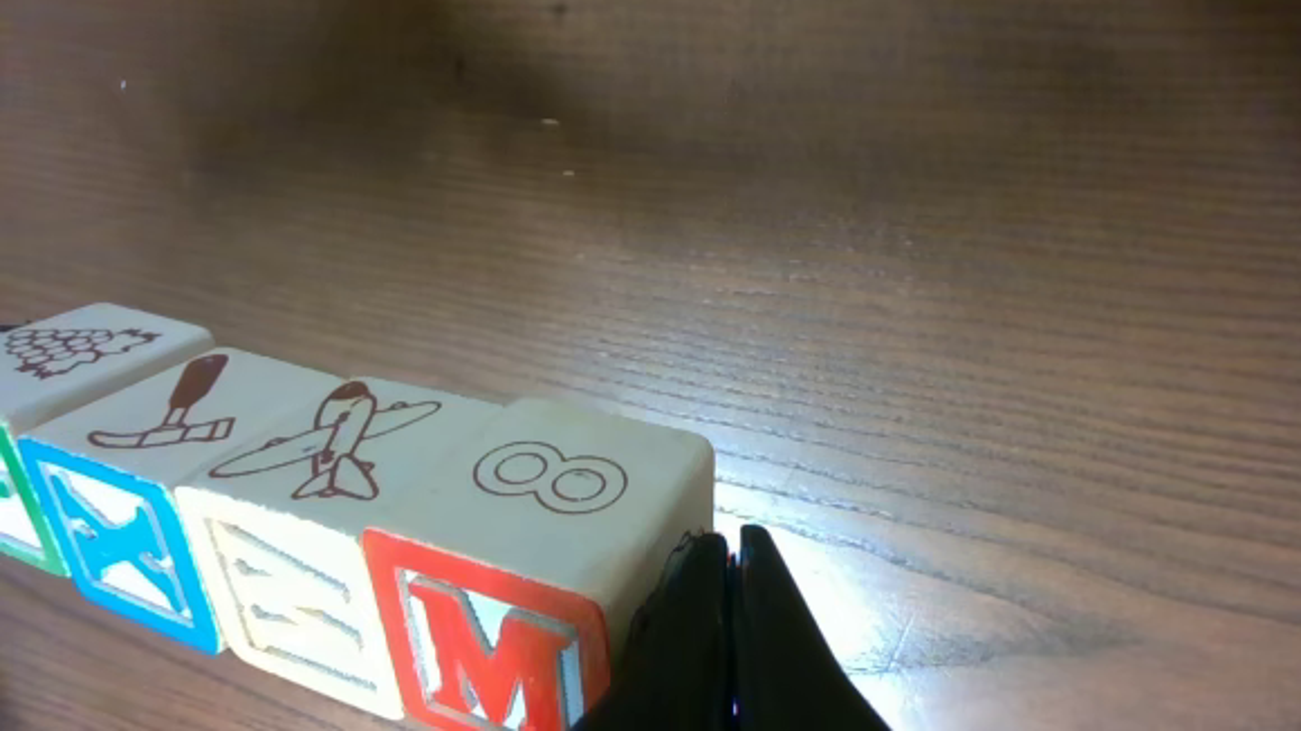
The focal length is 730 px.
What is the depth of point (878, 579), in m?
0.214
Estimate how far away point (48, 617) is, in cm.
28.6
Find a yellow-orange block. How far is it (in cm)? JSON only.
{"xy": [283, 584], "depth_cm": 9.1}
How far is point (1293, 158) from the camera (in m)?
0.183
